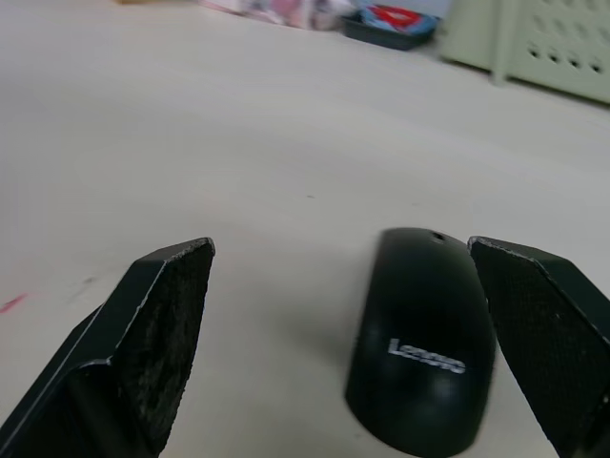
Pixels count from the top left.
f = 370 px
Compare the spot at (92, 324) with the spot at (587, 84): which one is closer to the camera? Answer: The spot at (92, 324)
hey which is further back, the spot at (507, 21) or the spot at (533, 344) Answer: The spot at (507, 21)
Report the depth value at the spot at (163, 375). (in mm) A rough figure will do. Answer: 69 millimetres
